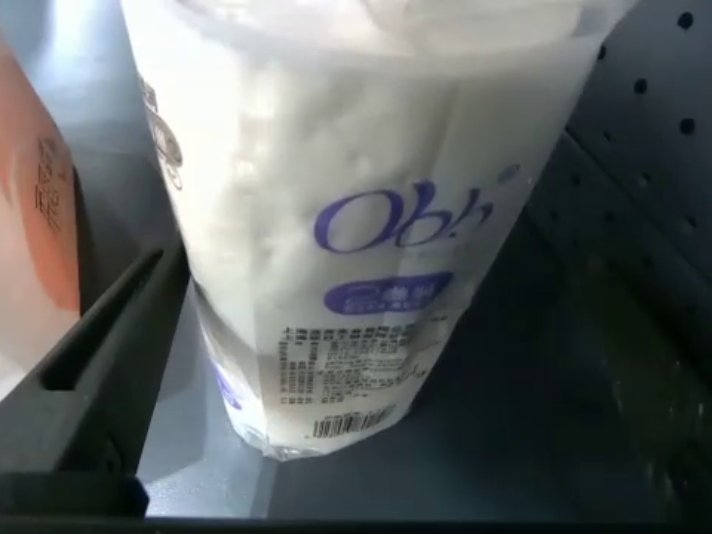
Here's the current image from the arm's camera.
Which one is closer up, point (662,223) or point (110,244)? It's point (662,223).
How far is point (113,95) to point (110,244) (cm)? They're about 11.9 centimeters apart.
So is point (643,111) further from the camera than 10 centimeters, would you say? yes
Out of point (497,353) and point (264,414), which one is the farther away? Point (497,353) is the more distant one.
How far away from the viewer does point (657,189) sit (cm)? 18.5 centimeters from the camera.
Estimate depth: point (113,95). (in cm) Depth: 28.6 centimeters.
